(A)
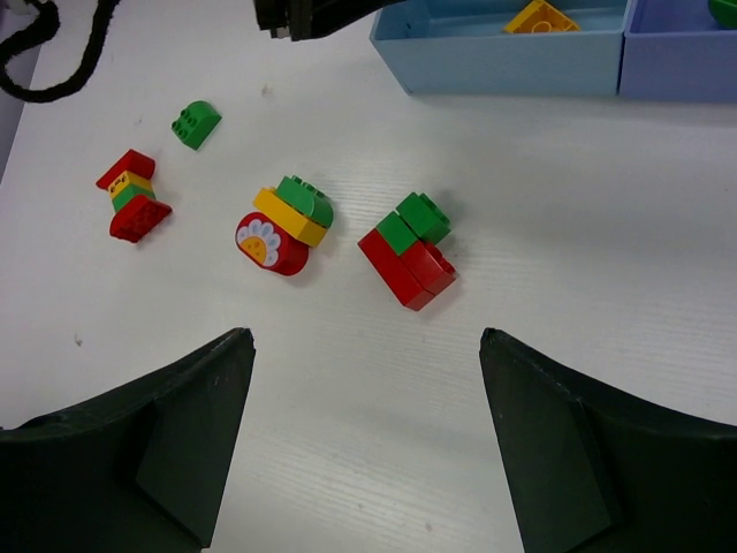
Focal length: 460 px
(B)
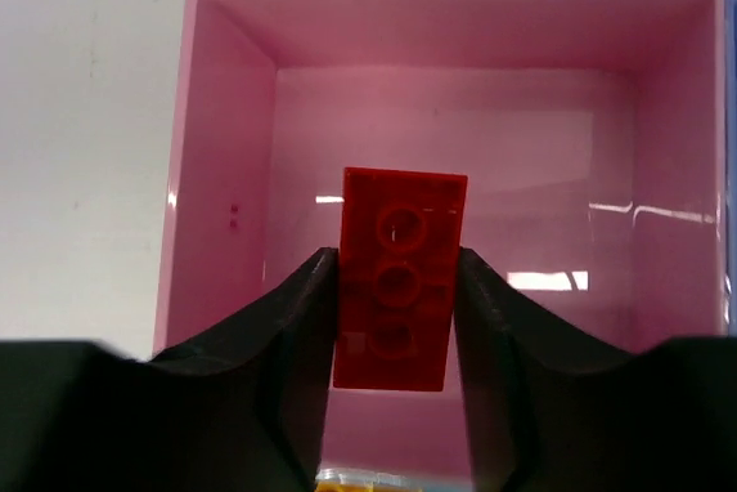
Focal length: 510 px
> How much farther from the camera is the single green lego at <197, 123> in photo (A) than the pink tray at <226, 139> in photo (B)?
0.291 metres.
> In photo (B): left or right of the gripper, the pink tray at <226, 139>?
Left.
